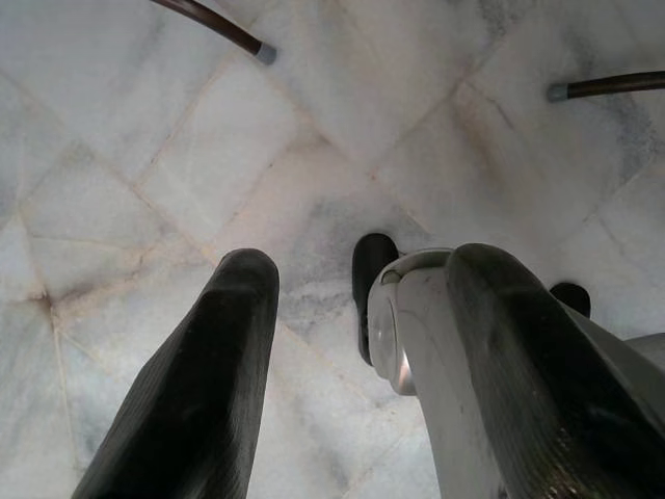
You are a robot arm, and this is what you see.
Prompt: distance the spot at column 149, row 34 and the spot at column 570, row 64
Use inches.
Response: 24.6 in

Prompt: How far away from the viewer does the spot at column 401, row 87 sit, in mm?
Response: 622 mm

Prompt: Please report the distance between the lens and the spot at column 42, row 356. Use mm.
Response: 658 mm

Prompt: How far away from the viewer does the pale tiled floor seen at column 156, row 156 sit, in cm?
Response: 63.4 cm

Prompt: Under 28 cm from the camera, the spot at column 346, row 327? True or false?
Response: False

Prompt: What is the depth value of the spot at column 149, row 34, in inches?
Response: 24.9 in

